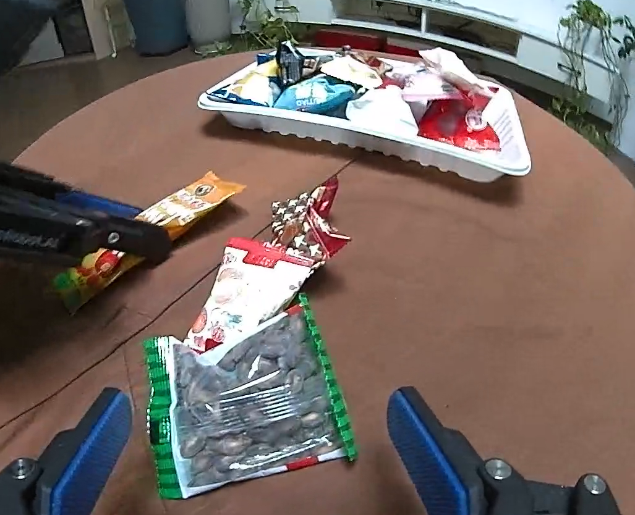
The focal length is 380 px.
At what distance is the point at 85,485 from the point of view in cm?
6.5

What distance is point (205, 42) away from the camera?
214.5 centimetres

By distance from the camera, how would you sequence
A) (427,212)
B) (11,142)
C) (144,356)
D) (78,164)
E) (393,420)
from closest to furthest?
(393,420), (144,356), (427,212), (78,164), (11,142)

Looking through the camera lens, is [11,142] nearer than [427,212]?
No

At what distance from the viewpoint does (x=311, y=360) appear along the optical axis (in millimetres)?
153

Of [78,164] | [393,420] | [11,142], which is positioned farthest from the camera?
[11,142]

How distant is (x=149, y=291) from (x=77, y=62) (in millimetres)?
3439

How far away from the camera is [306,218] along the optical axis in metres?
0.189

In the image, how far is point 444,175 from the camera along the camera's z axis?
0.930 feet

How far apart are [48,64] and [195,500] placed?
12.781ft

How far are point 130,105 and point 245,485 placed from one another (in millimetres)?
433

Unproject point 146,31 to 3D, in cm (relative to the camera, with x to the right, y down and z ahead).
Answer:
(-109.6, -160.4, 207.1)

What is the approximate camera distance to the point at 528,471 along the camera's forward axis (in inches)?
5.09

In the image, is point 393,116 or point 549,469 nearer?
point 549,469

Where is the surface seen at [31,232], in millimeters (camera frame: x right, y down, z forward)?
(-99, -11, 105)

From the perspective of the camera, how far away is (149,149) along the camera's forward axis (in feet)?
1.008

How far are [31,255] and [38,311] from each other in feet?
0.290

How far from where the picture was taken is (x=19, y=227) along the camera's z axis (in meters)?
0.100

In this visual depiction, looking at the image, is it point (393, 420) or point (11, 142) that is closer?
point (393, 420)

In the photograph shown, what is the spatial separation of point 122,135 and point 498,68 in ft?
7.027

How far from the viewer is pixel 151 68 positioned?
205.9cm

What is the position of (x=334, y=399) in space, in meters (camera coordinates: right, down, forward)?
(0.008, 0.055, 0.140)

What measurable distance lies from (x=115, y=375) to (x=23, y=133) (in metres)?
2.225
